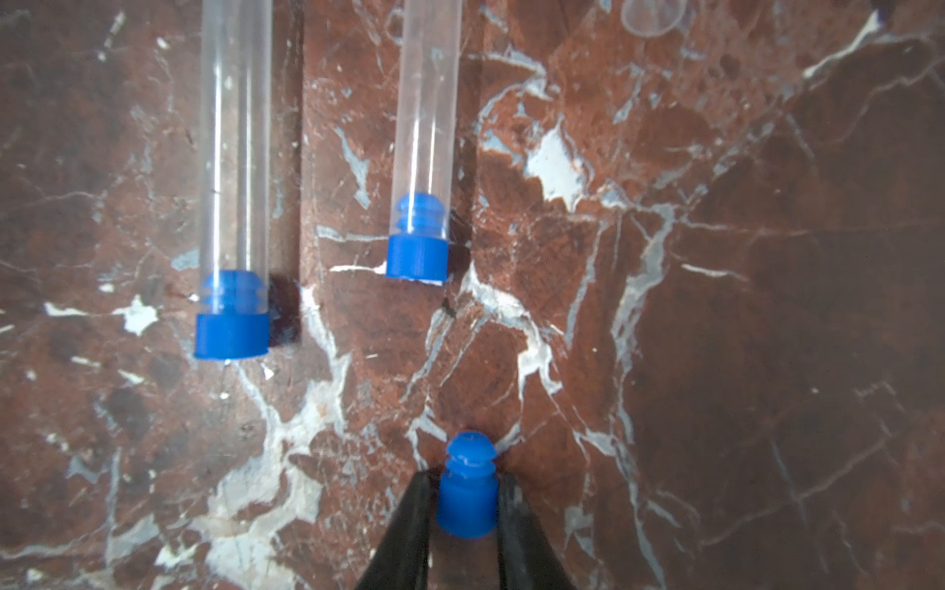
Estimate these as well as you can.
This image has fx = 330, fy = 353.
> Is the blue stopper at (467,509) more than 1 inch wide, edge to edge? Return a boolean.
False
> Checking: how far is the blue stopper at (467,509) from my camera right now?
3.4 inches
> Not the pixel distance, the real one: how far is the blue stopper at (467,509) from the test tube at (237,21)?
5.3 inches
